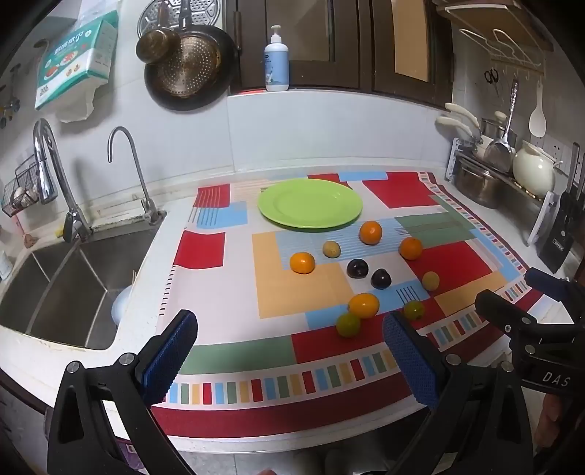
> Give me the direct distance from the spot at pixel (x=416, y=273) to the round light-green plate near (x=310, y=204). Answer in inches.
10.4 in
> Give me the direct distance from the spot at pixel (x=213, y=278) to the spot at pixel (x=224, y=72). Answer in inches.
17.2 in
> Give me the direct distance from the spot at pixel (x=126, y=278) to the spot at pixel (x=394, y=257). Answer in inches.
27.2 in
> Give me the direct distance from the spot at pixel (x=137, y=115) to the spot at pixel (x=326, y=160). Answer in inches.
20.8 in
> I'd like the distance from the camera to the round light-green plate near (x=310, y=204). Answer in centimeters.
47.7 cm
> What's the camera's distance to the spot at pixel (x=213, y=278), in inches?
12.6 in
